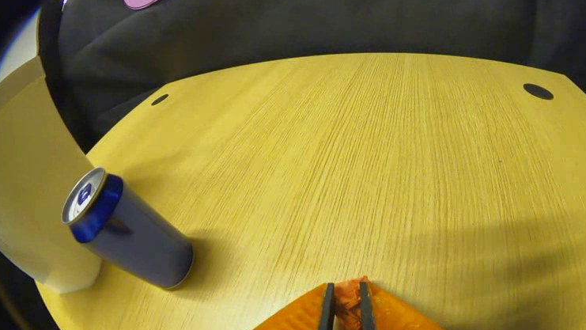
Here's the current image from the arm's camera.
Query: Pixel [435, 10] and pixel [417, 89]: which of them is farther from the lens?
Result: My answer is pixel [435, 10].
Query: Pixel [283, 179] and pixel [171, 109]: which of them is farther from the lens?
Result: My answer is pixel [171, 109].
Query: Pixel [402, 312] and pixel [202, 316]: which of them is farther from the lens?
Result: My answer is pixel [202, 316].
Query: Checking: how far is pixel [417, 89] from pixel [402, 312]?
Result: Approximately 31.6 centimetres.
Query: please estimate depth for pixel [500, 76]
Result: It's roughly 31.1 centimetres from the lens.
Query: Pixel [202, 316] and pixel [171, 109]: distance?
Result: ~47.7 centimetres
